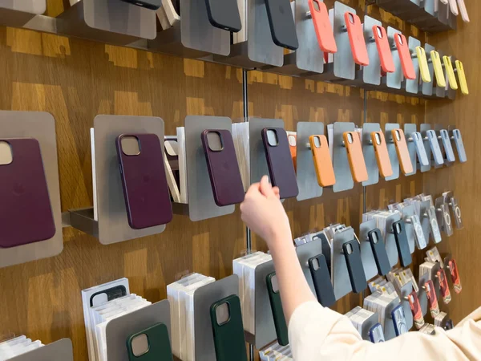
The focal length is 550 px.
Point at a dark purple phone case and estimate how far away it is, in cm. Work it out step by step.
Pixel: (145, 183)
Endpoints: (139, 134), (151, 226)
Apparent size = sqrt((151 - 139)^2 + (226 - 134)^2) = 93 px
Actual size: about 16.7 cm
Distance from the camera = focal length * actual size / apparent size = 550 * 16.7 / 93 = 98.8 cm
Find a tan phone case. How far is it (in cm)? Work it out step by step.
Pixel: (355, 156)
Endpoints: (349, 131), (361, 181)
Apparent size = sqrt((361 - 349)^2 + (181 - 131)^2) = 51 px
Actual size: about 13.6 cm
Distance from the camera = focal length * actual size / apparent size = 550 * 13.6 / 51 = 146.7 cm
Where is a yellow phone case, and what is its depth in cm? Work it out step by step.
Pixel: (438, 69)
Endpoints: (434, 50), (442, 87)
Apparent size = sqrt((442 - 434)^2 + (87 - 50)^2) = 38 px
Actual size: about 12.6 cm
Distance from the camera = focal length * actual size / apparent size = 550 * 12.6 / 38 = 182.4 cm
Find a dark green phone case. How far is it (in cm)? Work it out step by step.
Pixel: (277, 311)
Endpoints: (269, 273), (284, 345)
Apparent size = sqrt((284 - 269)^2 + (345 - 273)^2) = 74 px
Actual size: about 16.3 cm
Distance from the camera = focal length * actual size / apparent size = 550 * 16.3 / 74 = 121.1 cm
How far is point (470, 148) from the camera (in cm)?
221.3
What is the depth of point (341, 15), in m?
1.442
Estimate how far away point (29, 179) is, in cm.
88.1
